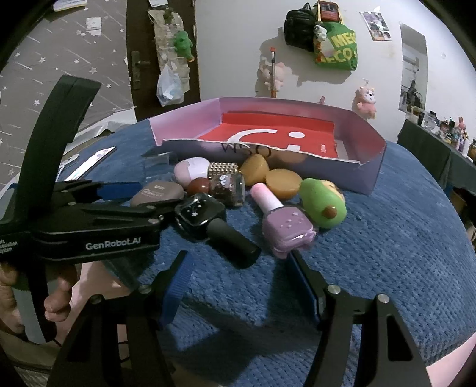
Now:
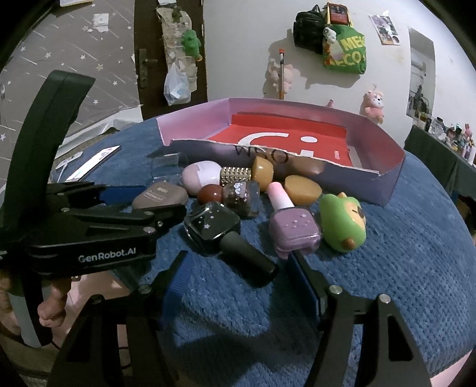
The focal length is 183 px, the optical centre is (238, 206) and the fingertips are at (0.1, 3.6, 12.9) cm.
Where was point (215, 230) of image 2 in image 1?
[202, 217]
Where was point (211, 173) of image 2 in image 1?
[201, 168]
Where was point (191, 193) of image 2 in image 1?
[184, 187]
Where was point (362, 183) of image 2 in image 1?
[346, 173]
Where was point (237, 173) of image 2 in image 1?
[224, 166]
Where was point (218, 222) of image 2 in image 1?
[205, 210]
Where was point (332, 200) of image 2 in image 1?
[310, 181]
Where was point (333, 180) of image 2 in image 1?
[318, 172]
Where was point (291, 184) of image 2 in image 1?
[276, 177]
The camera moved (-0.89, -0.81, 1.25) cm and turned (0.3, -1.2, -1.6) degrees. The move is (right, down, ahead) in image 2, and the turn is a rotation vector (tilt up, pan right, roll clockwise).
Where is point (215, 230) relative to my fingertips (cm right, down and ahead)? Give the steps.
Same point in image 1: (202, 217)
Lens distortion: small
Without the rotation = (202, 217) rotated by (-0.3, 1.2, 1.6) degrees = (206, 217)
Shift in y = 217 - 230 = -13 px
Pixels from centre = 217 - 206 = 11 px
Depth = (focal length · move down - pixels from centre · move ahead) / shift = (183 · (-0.81) - 11 · 1.25) / (-13) = (-148.23 - 13.75) / (-13) = -161.98 / (-13) = 12.5 cm
Right of the camera = (x - centre x) · depth / focal length = (215 - 238) · 12.5 / 183 = -1.6 cm
Down from the camera = (y - centre y) · depth / focal length = (230 - 206) · 12.5 / 183 = 1.6 cm
Offset = (right, down, depth) - fingertips = (-1.6, 1.6, 12.5) - (0.1, 3.6, 12.9) = (-1.7, -2.0, -0.4) cm
Between the fingers? no
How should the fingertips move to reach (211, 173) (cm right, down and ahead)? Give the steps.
Same point in image 1: (201, 168)
Lens distortion: small
Without the rotation = (201, 168) rotated by (-0.3, 1.2, 1.6) degrees = (206, 168)
Shift in x = 206 - 211 = -5 px, too small to triangulate
Depth by eye ≈ 18.3 cm
Right of the camera = (x - centre x) · depth / focal length = (211 - 238) · 18.3 / 183 = -2.7 cm
Down from the camera = (y - centre y) · depth / focal length = (173 - 206) · 18.3 / 183 = -3.3 cm
Offset = (right, down, depth) - fingertips = (-2.7, -3.3, 18.3) - (0.1, 3.6, 12.9) = (-2.8, -6.9, 5.4) cm
Between the fingers? no
